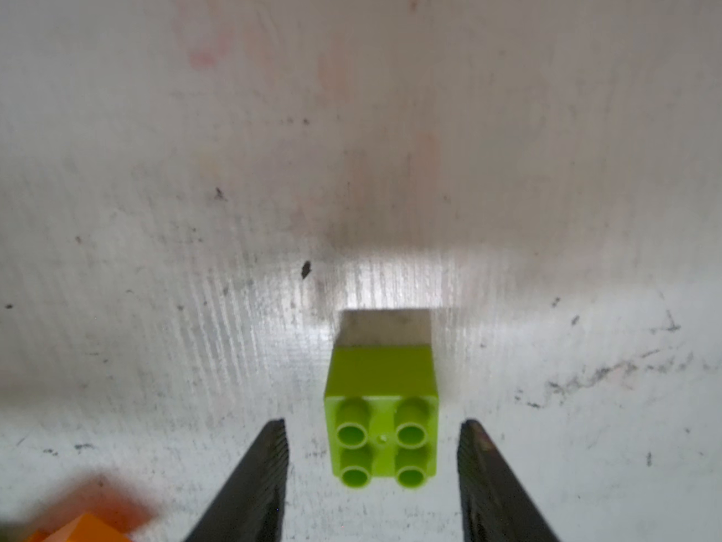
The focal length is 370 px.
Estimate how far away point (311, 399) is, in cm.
13.5
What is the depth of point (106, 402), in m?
0.133
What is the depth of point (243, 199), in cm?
10.5
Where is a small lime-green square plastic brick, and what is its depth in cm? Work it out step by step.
Pixel: (382, 401)
Endpoints: (326, 417), (437, 417)
Size in pixels = 437 − 326 = 111 px
True size ≈ 3.1 cm
Depth = focal length × true size ÷ size in pixels = 370 × 3.1 ÷ 111 = 10.3 cm
